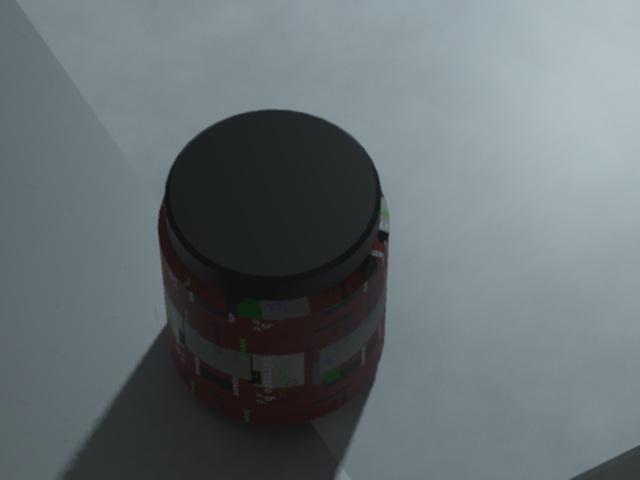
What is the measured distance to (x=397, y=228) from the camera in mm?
936

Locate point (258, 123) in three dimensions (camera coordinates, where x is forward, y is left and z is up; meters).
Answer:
(0.839, 0.023, 0.044)

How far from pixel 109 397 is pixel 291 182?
0.129 m

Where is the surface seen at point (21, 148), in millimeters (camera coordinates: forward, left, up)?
(960, 128, 39)

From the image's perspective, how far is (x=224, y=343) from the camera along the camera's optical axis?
32.78 inches

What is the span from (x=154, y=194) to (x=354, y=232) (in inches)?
6.31

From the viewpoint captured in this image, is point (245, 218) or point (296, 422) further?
point (296, 422)

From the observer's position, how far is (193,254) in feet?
2.645

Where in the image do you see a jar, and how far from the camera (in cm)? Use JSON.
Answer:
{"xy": [274, 266], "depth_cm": 80.1}

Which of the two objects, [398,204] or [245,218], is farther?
[398,204]

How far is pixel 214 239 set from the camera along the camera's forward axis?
0.808m

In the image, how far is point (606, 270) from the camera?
3.031 feet

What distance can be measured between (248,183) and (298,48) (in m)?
0.183

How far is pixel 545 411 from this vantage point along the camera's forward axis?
88.5cm

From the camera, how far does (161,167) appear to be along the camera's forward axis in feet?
3.132

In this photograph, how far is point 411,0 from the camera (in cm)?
100.9

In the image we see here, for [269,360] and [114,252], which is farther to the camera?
[114,252]

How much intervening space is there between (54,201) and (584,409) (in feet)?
0.786
